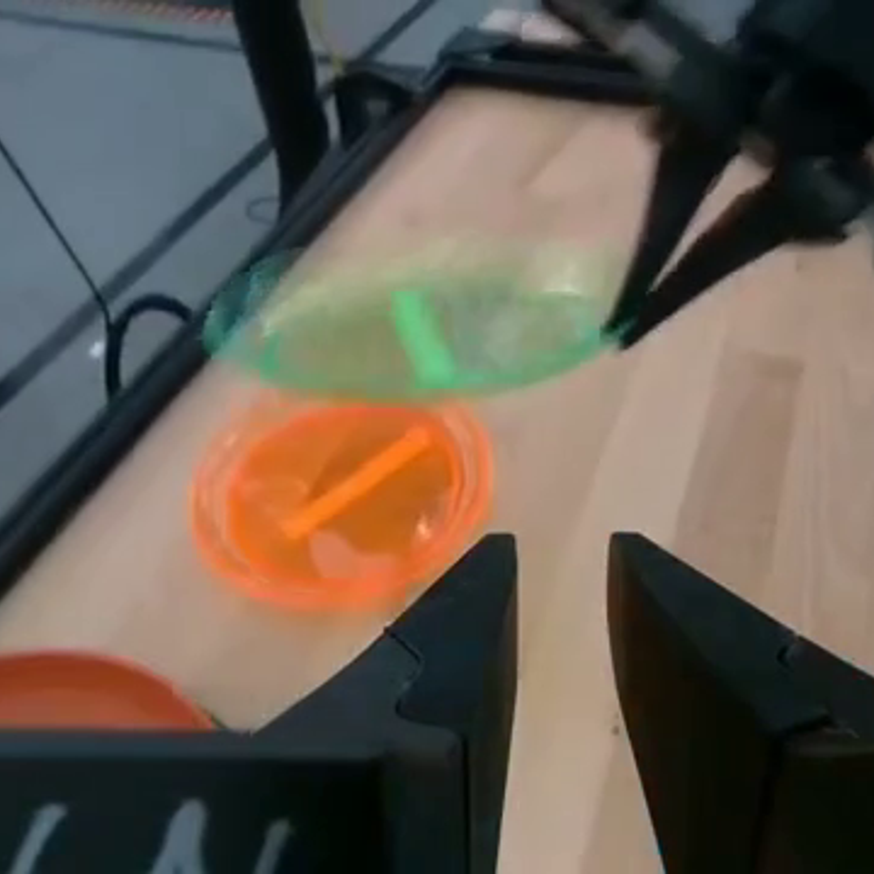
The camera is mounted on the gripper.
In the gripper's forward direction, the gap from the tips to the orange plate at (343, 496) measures 11.5 inches.
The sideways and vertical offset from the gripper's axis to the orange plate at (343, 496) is 3.5 inches left and 4.5 inches down.
